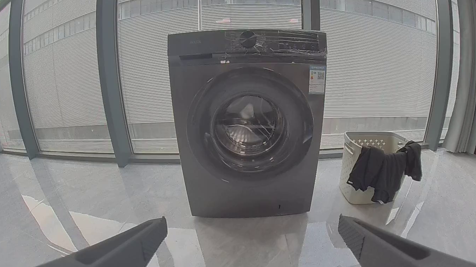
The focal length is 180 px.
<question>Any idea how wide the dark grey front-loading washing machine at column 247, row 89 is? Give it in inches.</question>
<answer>22.6 inches</answer>
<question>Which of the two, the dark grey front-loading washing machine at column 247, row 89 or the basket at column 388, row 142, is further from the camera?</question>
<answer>the basket</answer>
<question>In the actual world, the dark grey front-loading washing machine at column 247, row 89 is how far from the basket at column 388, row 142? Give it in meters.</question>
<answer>0.950 meters</answer>
